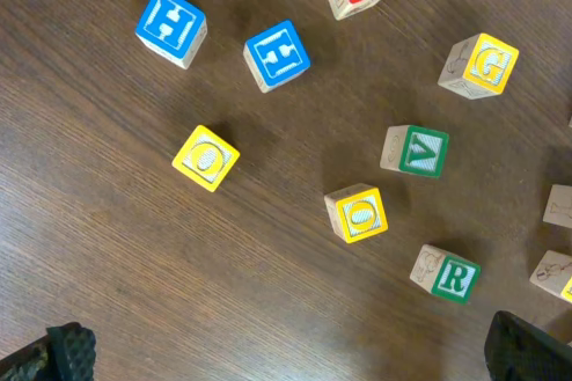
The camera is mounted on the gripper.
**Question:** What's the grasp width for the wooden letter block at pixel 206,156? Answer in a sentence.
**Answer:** A gripper closing on the wooden letter block at pixel 206,156 needs an opening of about 3.0 cm.

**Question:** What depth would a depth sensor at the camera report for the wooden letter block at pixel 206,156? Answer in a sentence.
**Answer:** Looking through the camera, the wooden letter block at pixel 206,156 is about 22.8 cm away.

